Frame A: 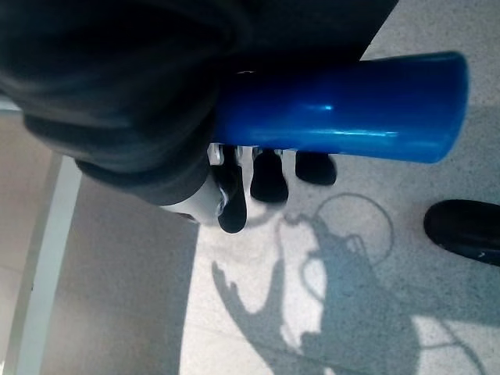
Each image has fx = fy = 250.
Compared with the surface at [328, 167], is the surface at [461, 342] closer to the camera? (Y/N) N
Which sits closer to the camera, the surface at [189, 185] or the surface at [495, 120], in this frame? the surface at [189, 185]
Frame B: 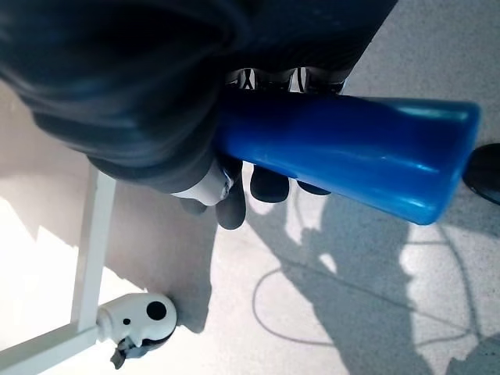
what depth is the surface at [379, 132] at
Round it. roughly 3 inches
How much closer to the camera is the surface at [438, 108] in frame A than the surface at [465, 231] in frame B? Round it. 10 inches
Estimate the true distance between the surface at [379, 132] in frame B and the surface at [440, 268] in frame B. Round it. roughly 15 inches
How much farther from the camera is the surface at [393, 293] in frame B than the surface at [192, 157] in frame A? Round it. 12 inches
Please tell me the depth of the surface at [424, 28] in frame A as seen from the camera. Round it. roughly 14 inches
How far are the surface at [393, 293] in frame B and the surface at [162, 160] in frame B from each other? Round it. roughly 17 inches
